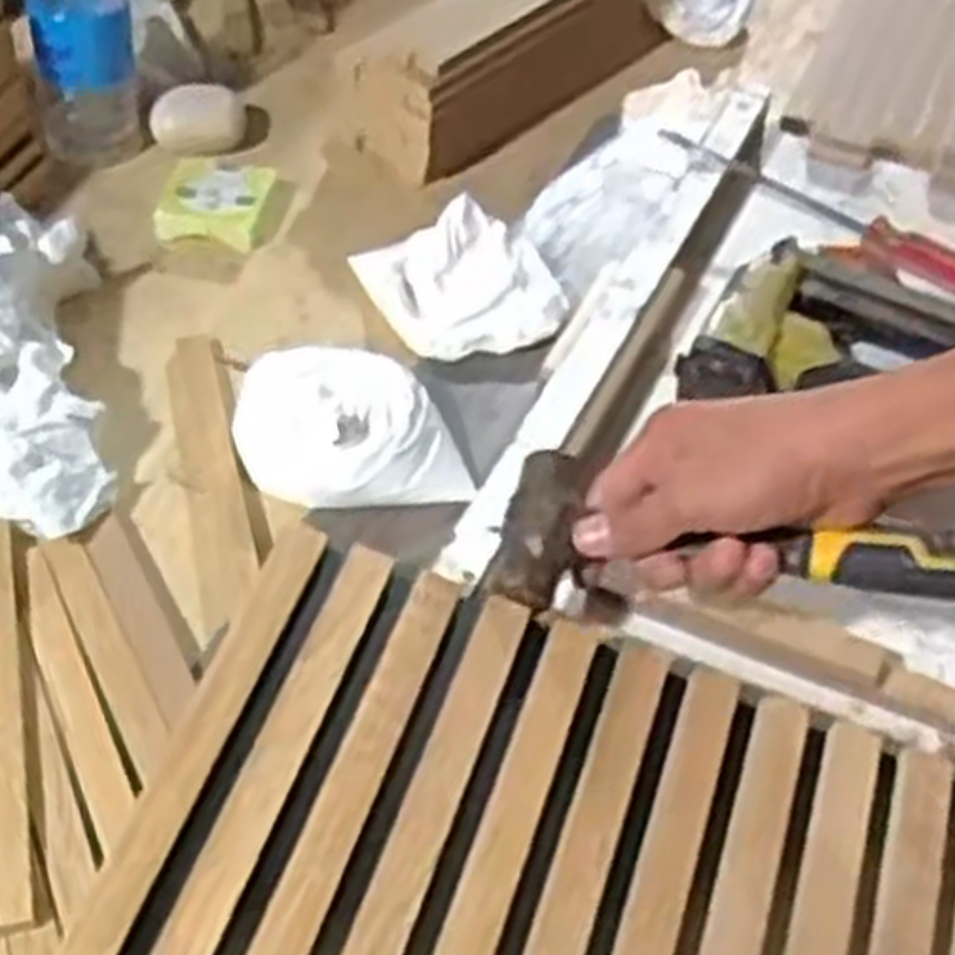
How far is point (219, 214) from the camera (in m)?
0.85
